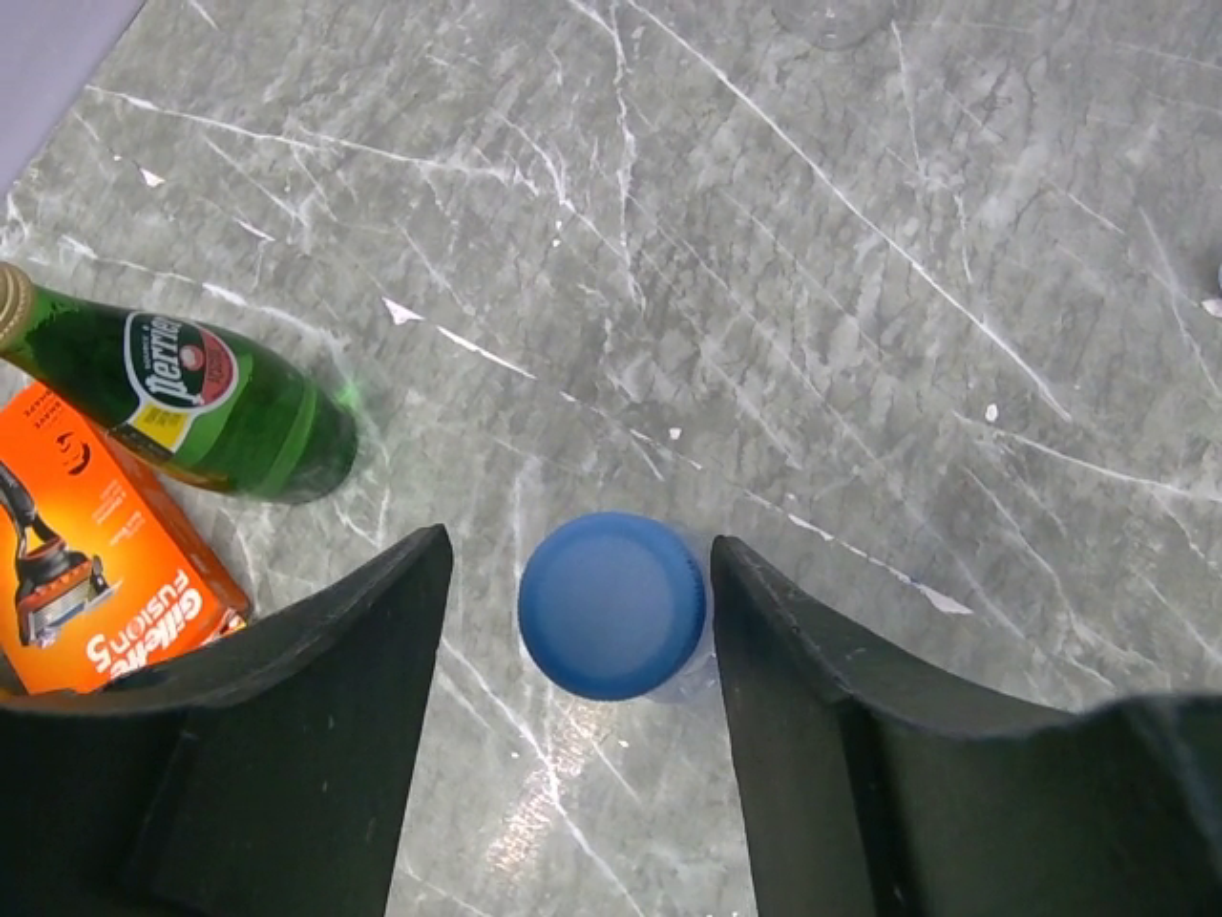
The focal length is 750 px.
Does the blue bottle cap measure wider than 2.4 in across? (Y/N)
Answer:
N
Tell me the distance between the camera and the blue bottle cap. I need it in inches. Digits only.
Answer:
5.9
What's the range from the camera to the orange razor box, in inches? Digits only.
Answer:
14.4
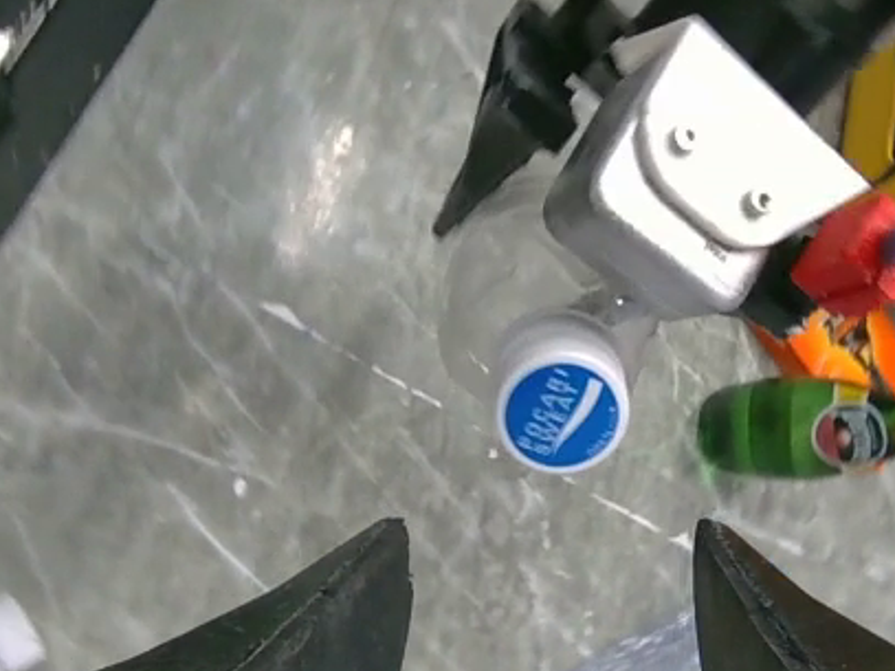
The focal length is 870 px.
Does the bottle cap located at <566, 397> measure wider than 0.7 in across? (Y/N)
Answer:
Y
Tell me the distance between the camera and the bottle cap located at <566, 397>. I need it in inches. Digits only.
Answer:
7.4
